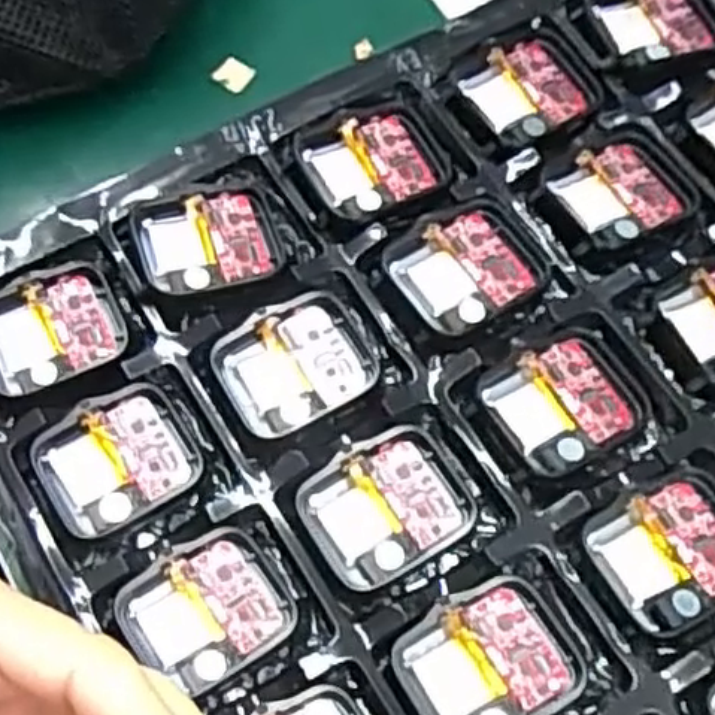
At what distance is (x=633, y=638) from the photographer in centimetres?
25.0

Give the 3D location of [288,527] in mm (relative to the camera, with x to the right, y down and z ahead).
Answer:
(-19, 48, 266)

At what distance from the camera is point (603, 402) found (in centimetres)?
28.5

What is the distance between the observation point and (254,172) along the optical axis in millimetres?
317

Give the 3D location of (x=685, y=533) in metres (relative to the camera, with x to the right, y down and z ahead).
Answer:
(0.087, 0.048, 0.265)

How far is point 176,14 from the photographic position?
47.0cm

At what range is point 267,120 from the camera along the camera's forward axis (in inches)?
12.60

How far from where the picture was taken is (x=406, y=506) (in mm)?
267

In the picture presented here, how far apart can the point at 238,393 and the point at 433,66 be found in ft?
0.428

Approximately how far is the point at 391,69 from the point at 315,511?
5.96 inches

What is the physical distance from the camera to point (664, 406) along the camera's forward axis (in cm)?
28.6

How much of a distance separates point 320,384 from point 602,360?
0.081 metres

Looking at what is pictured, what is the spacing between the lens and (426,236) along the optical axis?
1.001 feet

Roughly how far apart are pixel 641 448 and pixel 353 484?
81 millimetres

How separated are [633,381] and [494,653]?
0.090 metres

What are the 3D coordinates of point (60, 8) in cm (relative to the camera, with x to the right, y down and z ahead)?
(-12.6, -14.4, 42.9)

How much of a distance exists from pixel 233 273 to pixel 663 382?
12.8 cm

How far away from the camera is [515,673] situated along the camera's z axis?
246mm
